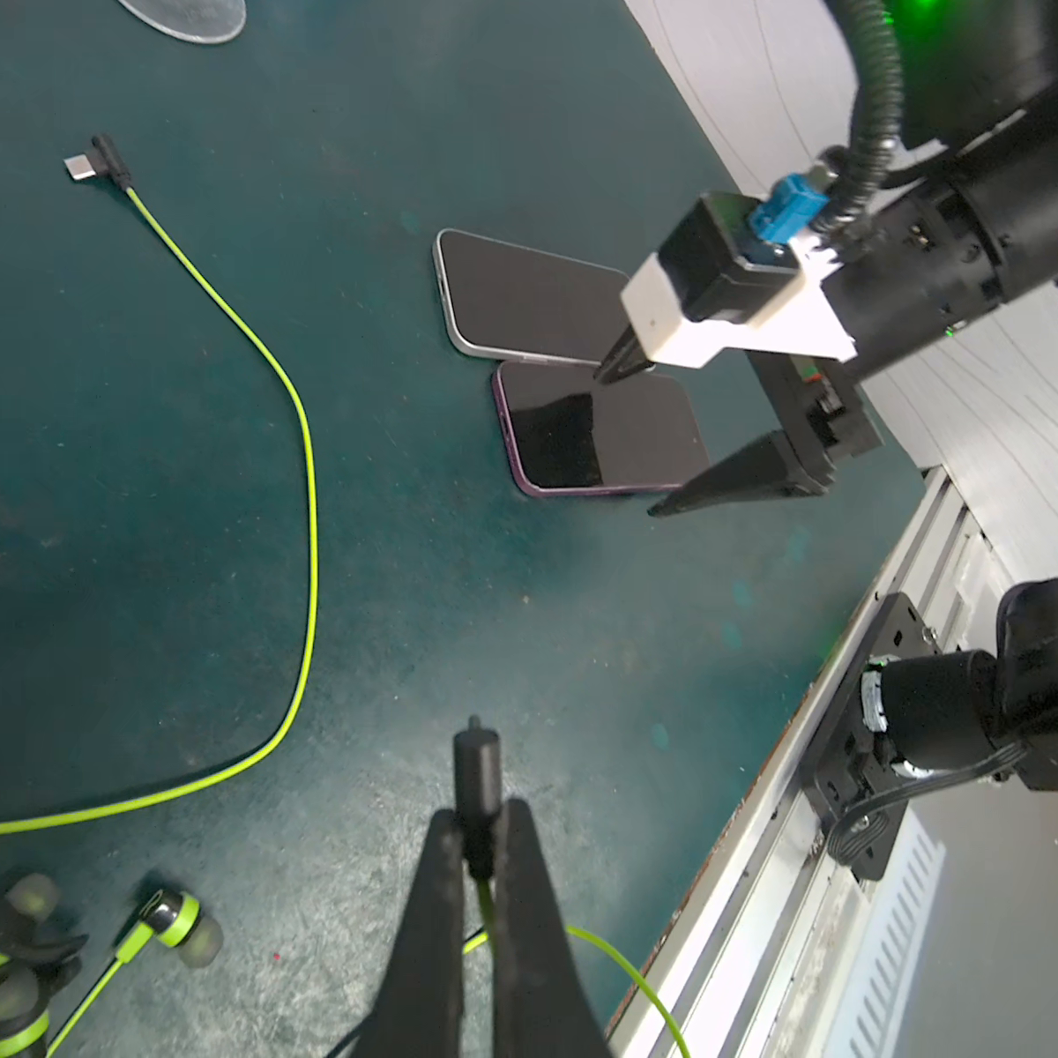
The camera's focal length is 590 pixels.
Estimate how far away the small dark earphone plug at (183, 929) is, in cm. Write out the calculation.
True size: about 2.5 cm
Edge pixels: (132, 925), (222, 932)
Size in pixels = sqrt((222 - 132)^2 + (932 - 925)^2) = 90 px
Distance = focal length * true size / size in pixels = 590 * 2.5 / 90 = 16.4 cm
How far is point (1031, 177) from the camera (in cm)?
20.2
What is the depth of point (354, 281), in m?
0.290
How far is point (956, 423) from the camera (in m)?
0.548
